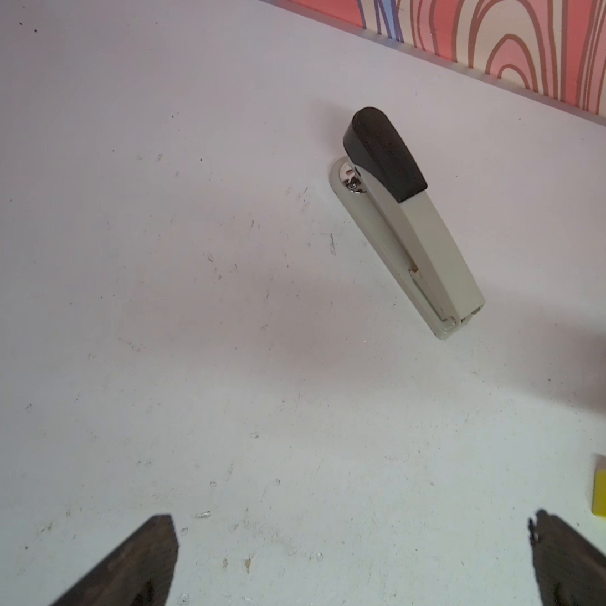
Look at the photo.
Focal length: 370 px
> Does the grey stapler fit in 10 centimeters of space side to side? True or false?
true
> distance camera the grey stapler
24.1 centimeters
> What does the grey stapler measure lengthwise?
13.9 centimeters
